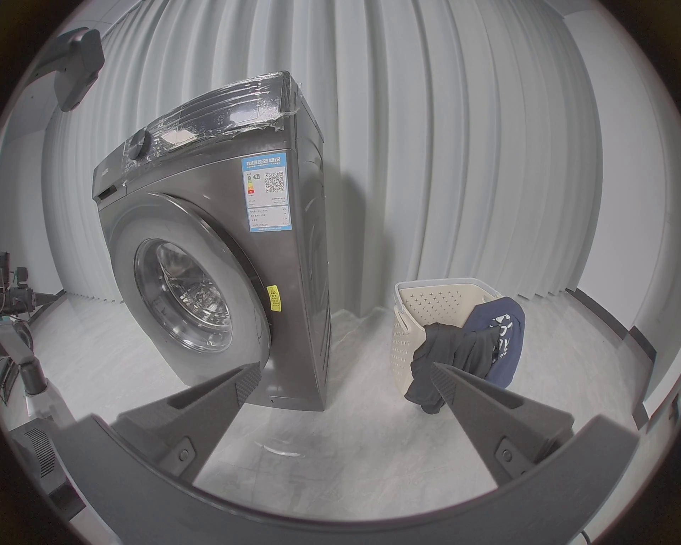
(1) How far does the camera sit from the spot at pixel (374, 317)? Reply in plain English.
Solution: Its depth is about 98.7 centimeters.
(2) Camera-to-laundry basket seen at (440, 301) range? Reply in plain English.
Solution: About 66.3 centimeters from the camera.
(3) For this image, determine the depth of the spot at pixel (302, 430). Reply in plain English.
Solution: I'd say 47.2 centimeters.
(4) How much distance separates the camera from the spot at pixel (361, 175)? Reply in plain English.
Solution: 67.9 centimeters, roughly.
(5) Can you tell me whether the spot at pixel (211, 126) or the spot at pixel (219, 330) is closer to the camera? Reply in plain English.
Solution: The spot at pixel (211, 126) sits closer.
(6) What is the distance between the spot at pixel (211, 126) and the spot at pixel (302, 430), measured point to point? Reply in plain English.
Solution: Straight line: 77.2 centimeters.
